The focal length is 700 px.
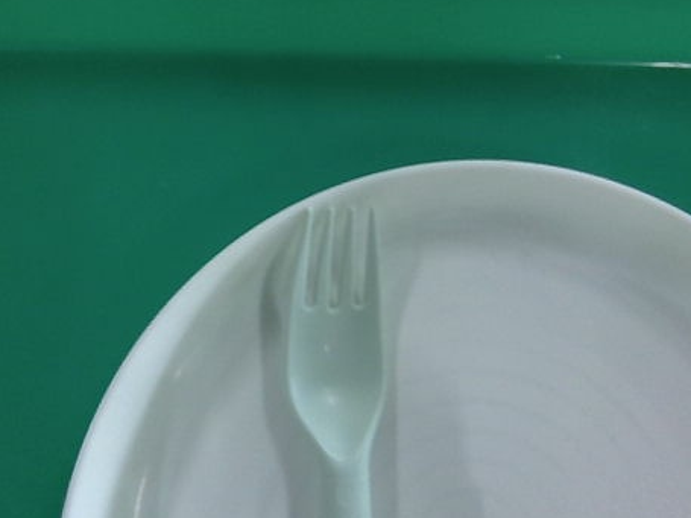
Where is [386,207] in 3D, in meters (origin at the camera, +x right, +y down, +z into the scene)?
(0.010, -0.012, 0.168)

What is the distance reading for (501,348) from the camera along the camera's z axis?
17.9 cm

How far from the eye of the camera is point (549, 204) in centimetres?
17.1

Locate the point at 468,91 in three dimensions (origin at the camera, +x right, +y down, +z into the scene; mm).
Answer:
(33, -44, 186)

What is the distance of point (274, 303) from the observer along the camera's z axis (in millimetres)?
171

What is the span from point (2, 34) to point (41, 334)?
0.078 meters

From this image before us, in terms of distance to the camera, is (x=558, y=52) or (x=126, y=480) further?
(x=558, y=52)

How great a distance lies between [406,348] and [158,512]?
0.233ft

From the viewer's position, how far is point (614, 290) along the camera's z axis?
17.9 cm

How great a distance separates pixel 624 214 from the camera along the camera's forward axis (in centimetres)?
17.1

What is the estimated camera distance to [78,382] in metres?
0.177

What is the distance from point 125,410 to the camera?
159 millimetres

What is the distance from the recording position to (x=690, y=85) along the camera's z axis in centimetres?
19.0

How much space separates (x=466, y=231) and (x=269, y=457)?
0.073 meters

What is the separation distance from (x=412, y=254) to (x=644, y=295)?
5.8cm

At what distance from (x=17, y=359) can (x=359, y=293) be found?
0.289 ft

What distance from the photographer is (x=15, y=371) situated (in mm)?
176

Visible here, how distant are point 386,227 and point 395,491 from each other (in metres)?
0.064

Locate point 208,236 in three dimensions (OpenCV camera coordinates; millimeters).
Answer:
(-35, -6, 181)
